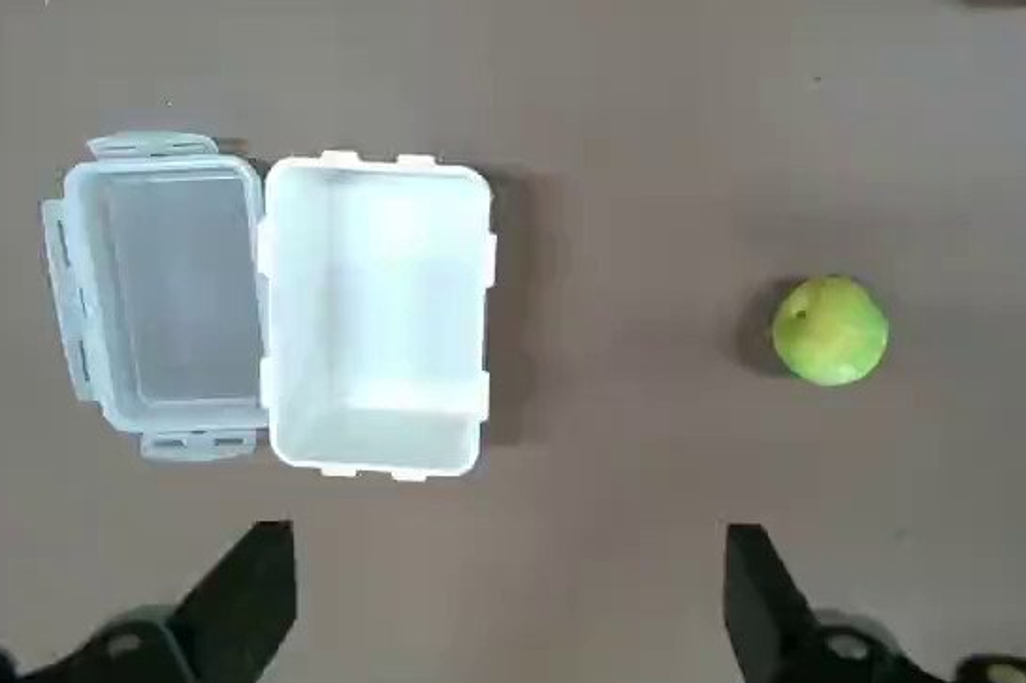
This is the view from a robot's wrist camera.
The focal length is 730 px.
How wide is the green apple, for grasping purposes in m? Format: JSON

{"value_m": 0.083}

Work out how far the green apple is from the camera's viewpoint. In m, please. Format: JSON

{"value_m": 0.547}

Estimate how far the white plastic box at (313, 311) lies from the green apple at (827, 330) in the physical scene. In m, please. Format: JSON

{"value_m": 0.393}

Give me the depth of the white plastic box. In m, please. Format: JSON

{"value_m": 0.567}

